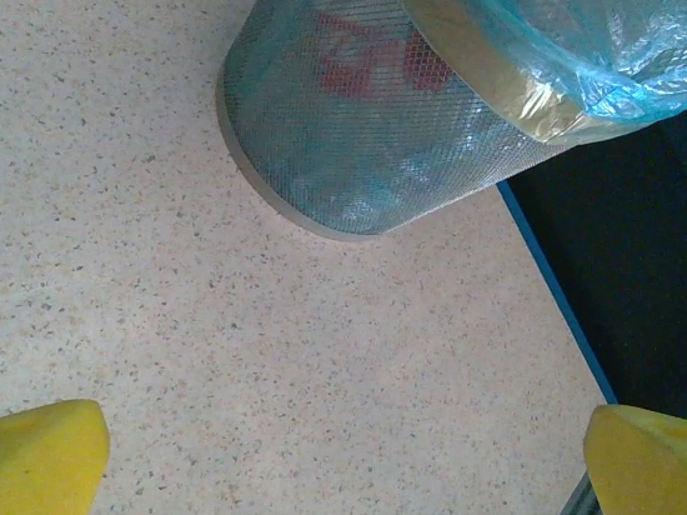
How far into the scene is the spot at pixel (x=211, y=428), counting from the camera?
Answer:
The depth is 0.297 metres.
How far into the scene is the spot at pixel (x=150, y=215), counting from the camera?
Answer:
The depth is 0.319 metres.
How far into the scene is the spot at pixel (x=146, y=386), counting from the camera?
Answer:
The depth is 0.283 metres.
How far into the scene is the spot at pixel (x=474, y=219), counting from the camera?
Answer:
The depth is 0.536 metres.
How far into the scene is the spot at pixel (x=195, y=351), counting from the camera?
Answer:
The depth is 0.307 metres.
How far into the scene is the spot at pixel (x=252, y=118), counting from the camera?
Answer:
The depth is 0.335 metres.
